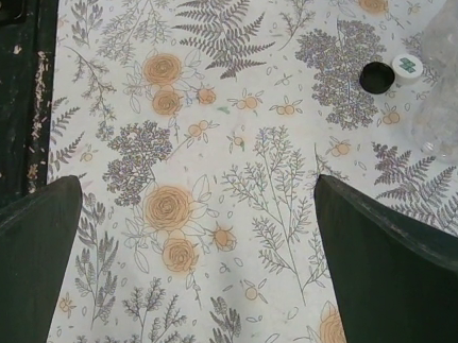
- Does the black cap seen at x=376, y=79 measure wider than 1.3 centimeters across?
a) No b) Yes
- b) Yes
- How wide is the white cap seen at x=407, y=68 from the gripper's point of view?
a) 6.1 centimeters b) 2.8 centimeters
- b) 2.8 centimeters
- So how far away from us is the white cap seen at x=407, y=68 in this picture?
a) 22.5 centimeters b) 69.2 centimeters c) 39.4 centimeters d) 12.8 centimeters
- c) 39.4 centimeters
